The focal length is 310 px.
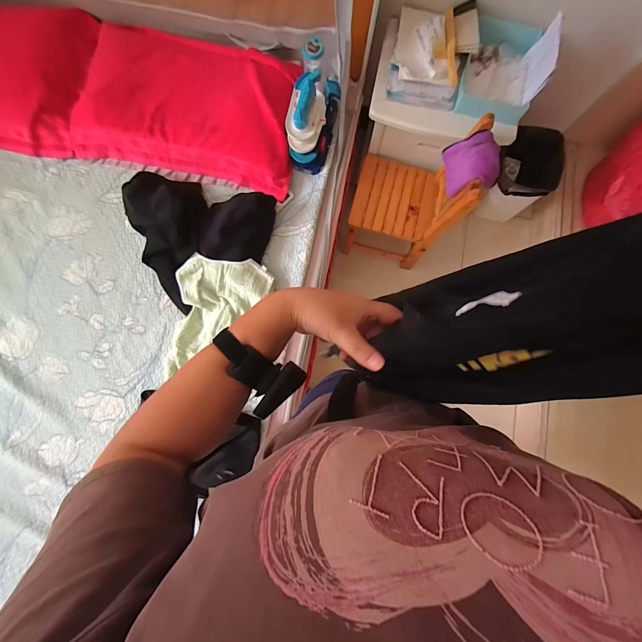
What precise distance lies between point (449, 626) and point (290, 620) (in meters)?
0.06

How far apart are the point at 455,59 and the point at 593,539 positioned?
1.14m

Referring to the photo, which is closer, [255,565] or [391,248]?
[255,565]

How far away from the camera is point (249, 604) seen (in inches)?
5.24

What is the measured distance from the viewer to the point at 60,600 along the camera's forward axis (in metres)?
0.16

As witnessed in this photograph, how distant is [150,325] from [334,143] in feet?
2.71

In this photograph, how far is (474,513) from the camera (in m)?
0.16

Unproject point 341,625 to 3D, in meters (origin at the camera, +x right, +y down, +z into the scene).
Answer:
(0.009, 0.123, 0.126)

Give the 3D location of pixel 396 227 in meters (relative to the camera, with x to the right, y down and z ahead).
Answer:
(0.255, -0.316, 1.052)

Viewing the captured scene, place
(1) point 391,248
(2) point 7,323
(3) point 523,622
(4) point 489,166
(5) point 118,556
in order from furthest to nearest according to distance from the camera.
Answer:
1. (1) point 391,248
2. (2) point 7,323
3. (4) point 489,166
4. (5) point 118,556
5. (3) point 523,622

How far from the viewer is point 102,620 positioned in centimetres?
15.0

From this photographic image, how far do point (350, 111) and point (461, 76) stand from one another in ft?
1.11

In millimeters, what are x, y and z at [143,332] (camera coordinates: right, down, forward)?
(-545, 34, 950)

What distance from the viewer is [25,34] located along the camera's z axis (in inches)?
34.90

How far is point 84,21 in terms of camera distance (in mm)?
973

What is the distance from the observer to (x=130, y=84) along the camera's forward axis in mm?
918

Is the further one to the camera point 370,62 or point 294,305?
point 370,62

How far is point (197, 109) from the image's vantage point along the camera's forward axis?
3.112 feet

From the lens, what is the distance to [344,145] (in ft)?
3.34

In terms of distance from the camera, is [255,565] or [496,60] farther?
[496,60]

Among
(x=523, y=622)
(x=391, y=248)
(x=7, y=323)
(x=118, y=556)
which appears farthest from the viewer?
(x=391, y=248)

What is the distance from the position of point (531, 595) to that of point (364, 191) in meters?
1.09

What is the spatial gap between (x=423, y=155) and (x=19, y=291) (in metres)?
1.35
